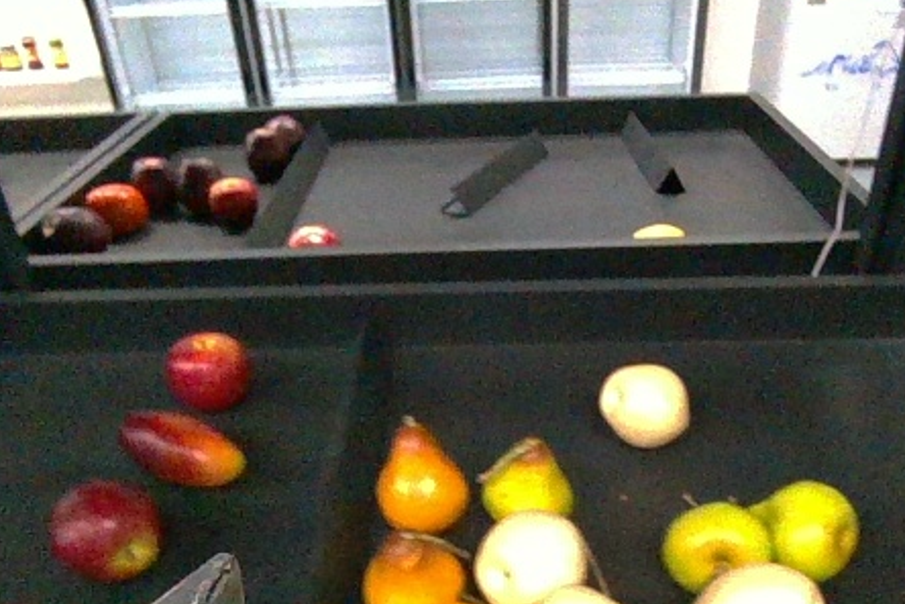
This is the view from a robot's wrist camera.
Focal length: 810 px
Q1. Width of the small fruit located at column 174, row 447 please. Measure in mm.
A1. 62 millimetres

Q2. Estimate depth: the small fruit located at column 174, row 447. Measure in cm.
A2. 72.9 centimetres

